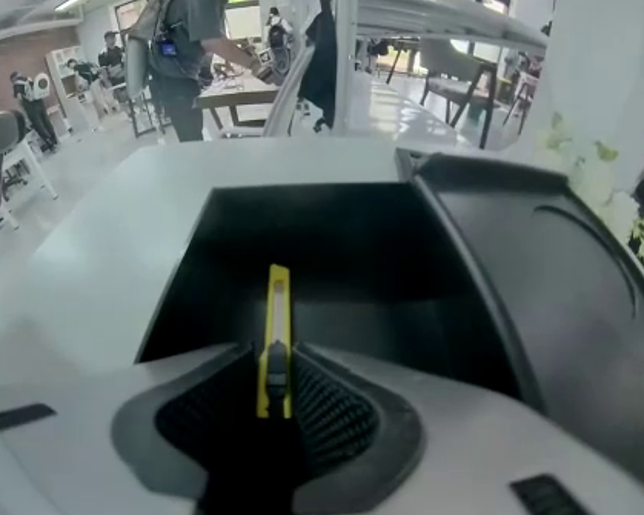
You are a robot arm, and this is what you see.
Question: Now find how far the open black box located at column 306, row 239 is from the surface at column 234, row 14. Answer in a sentence.
Answer: I get 418.4 cm.

Question: whats closer to the camera the surface at column 145, row 169 or the open black box located at column 306, row 239
Reply in plain English.
Answer: The open black box located at column 306, row 239, by the look of it.

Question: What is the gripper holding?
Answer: The gripper is holding a yellow utility knife.

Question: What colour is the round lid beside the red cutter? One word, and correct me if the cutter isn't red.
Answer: Yellow

Question: Does the camera see the surface at column 331, row 114 at a greater distance than the surface at column 86, row 299?
Answer: Yes.

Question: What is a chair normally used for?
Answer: A chair is normally used for sitting on.

Question: Where along the depth axis is the surface at column 249, row 243, counting from the camera? Tell me briefly.
Answer: Roughly 15.4 cm from the viewpoint.

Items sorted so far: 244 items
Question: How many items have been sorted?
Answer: 244 items

